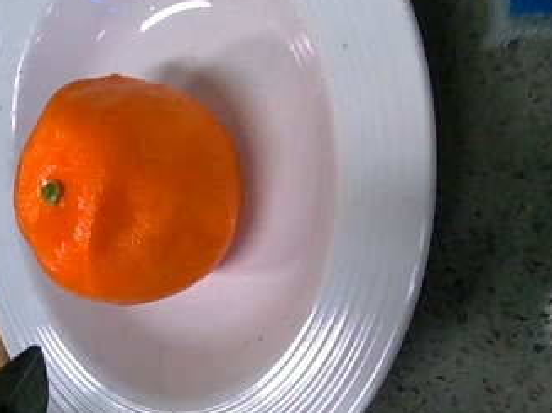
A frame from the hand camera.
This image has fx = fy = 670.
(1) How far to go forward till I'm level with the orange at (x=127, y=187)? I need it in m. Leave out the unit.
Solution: 0.088
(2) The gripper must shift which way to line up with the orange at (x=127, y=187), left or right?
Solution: left
